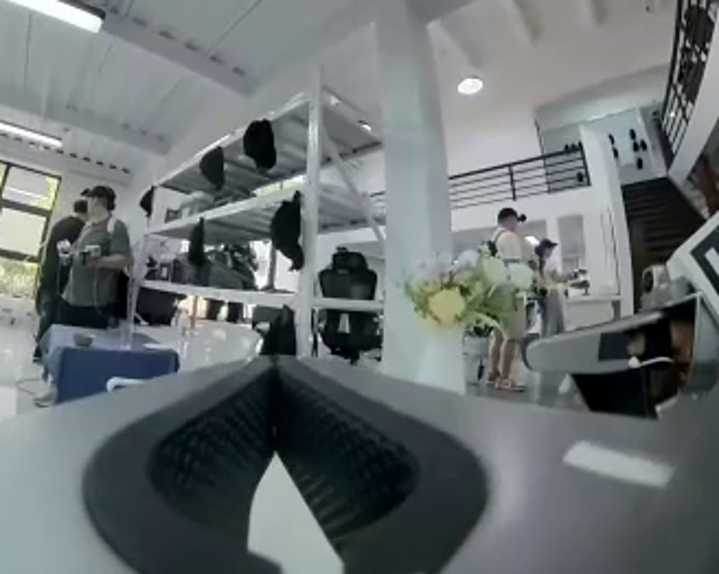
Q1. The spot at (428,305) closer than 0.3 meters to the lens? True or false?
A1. False.

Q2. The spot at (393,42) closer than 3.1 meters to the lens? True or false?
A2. True.

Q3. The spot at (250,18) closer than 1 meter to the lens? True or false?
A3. False.

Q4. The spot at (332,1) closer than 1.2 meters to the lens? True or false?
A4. False.

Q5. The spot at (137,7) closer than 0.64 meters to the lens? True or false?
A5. False.

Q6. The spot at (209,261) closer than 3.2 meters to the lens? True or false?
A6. True.

